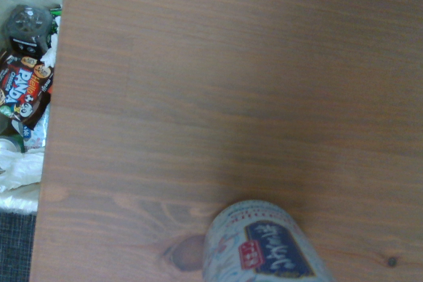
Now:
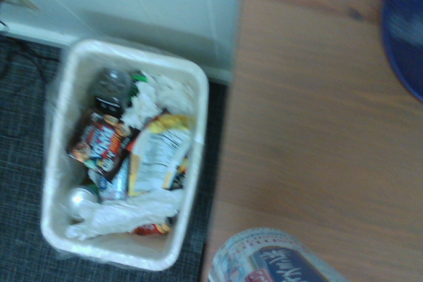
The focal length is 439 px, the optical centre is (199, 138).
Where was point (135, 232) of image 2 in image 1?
hidden
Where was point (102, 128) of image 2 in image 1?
[19, 71]
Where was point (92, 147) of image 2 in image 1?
[7, 92]
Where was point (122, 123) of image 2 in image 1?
[42, 63]
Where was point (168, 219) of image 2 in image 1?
hidden
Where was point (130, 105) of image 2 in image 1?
[49, 44]
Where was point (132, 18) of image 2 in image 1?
out of view
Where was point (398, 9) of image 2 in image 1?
out of view
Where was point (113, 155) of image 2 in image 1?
[31, 98]
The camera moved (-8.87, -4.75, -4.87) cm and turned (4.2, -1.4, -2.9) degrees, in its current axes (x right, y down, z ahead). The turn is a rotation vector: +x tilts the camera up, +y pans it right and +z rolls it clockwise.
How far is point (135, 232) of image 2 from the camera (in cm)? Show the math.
Match in image 1: hidden, so can't triangulate
Estimated depth ≈ 74.9 cm
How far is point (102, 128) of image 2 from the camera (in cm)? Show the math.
Match in image 1: (19, 71)
Lens distortion: small
Without the rotation = (19, 71) rotated by (-4.2, 1.4, 2.9) degrees = (36, 96)
Shift in x = 36 - 102 = -66 px
Pixels from centre = 36 - 199 = -163 px
Depth = (focal length × move right - pixels from centre × move ahead) / shift = (439 × (-8.87) - (-163) × (-4.87)) / (-66) = (-3893.93 - 793.81) / (-66) = -4687.74 / (-66) = 71.0 cm
